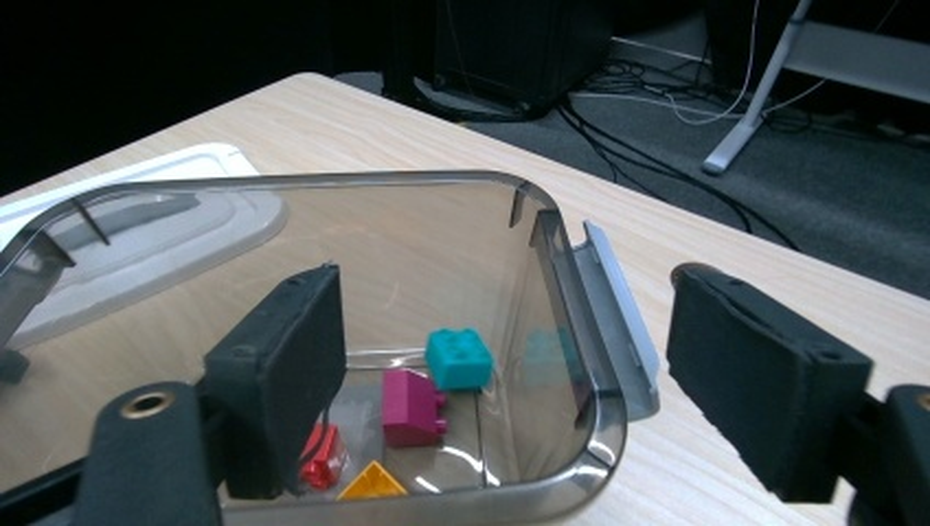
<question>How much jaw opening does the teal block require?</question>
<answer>about 4.0 cm</answer>
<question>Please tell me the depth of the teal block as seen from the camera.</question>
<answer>about 28.2 cm</answer>
